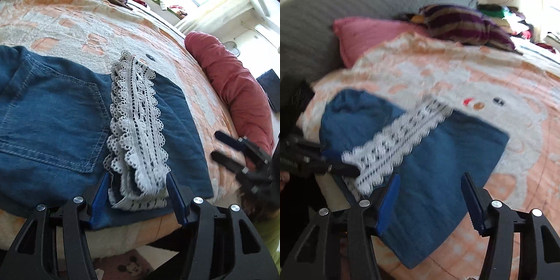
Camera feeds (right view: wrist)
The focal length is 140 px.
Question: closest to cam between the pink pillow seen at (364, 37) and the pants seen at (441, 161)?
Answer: the pants

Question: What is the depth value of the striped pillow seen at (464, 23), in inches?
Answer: around 20.8 inches

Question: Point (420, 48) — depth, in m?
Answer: around 0.551 meters

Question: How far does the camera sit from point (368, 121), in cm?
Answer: around 27.0 centimeters

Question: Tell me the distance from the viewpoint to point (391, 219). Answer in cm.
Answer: around 14.1 centimeters

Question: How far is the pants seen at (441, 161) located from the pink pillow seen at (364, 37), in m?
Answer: around 0.659 meters

